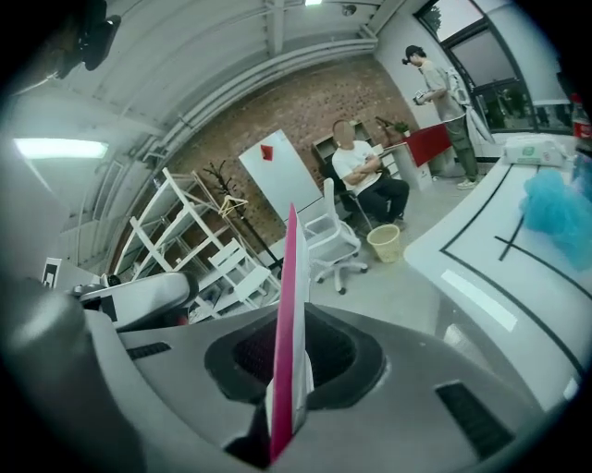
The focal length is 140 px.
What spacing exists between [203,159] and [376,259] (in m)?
2.608

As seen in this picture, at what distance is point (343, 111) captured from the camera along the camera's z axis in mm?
1648

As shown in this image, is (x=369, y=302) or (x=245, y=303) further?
(x=245, y=303)

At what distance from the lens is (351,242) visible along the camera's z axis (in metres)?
0.960

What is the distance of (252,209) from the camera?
2.035 meters

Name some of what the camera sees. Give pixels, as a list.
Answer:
- pink packet (289, 296)

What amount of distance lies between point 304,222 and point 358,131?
1641mm

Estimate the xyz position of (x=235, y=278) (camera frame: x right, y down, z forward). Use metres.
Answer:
(-1.057, 0.727, 2.257)

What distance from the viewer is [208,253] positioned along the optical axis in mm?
2159

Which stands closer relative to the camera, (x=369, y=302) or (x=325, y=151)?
(x=369, y=302)

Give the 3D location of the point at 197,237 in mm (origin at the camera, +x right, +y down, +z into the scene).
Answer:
(-1644, 21, 2044)

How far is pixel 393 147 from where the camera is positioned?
1498 mm

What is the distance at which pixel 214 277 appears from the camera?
164.0cm

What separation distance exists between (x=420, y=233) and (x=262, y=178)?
1.665 m

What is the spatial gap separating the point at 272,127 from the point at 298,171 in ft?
3.317

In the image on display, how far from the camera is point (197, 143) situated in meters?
1.625

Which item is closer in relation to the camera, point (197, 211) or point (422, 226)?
point (422, 226)

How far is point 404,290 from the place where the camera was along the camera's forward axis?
80.5 centimetres
